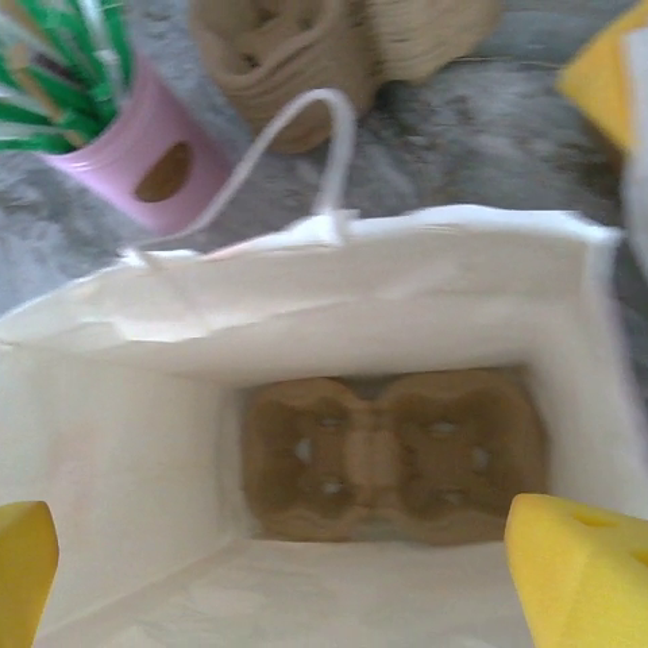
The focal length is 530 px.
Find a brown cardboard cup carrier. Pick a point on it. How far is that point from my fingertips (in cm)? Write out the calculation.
Where the fingertips would meet: at (281, 524), depth ≈ 9.3 cm
Brown cardboard cup carrier: at (396, 452), depth ≈ 34.6 cm
Ahead = object depth − fingertip depth = 34.6 − 9.3 = 25.3 cm
Right of the fingertips ≈ 7.8 cm
Down from the fingertips ≈ 4.9 cm
Straight-line distance = √(ahead² + right² + down²) = √(25.3² + 7.8² + 4.9²) = 26.9 cm
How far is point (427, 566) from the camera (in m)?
0.296
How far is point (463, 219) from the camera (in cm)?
15.7
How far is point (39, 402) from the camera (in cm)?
22.3
